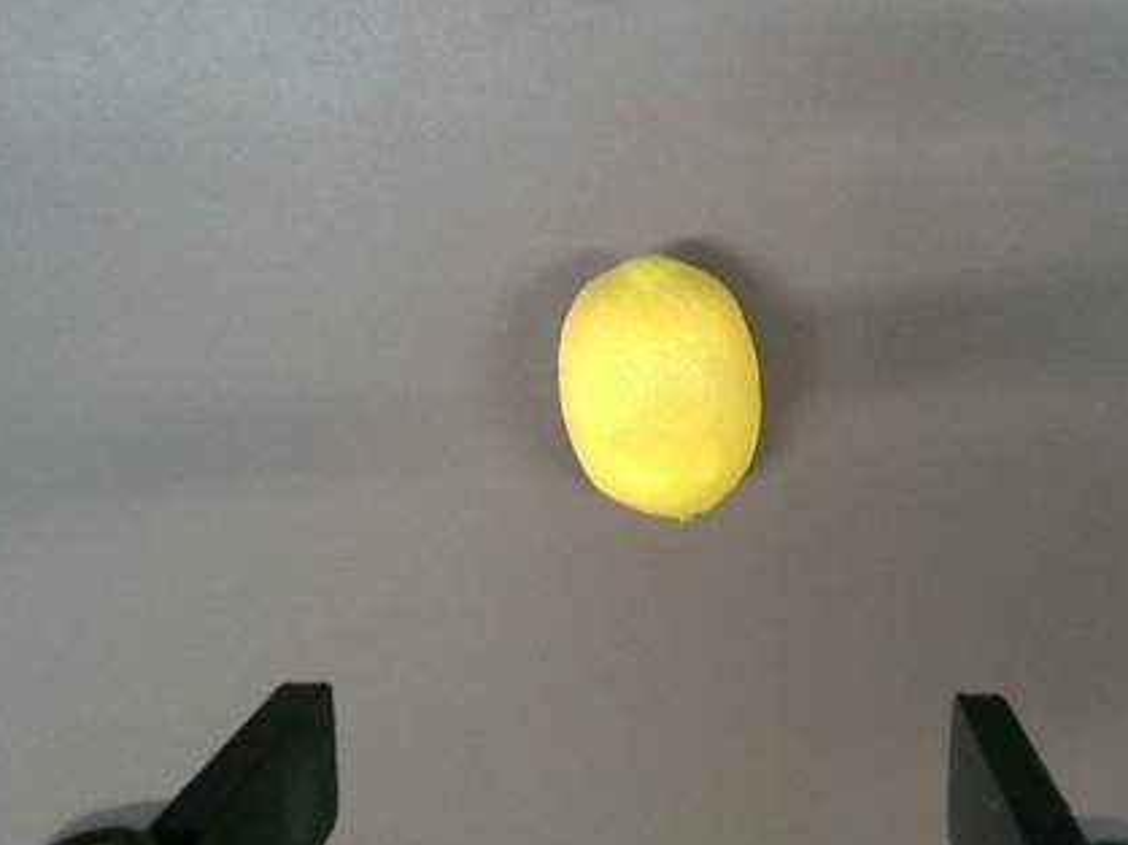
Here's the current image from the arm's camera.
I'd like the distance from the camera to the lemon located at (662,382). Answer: It's roughly 12.0 in from the lens.
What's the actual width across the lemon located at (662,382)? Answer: It measures about 2.5 in.
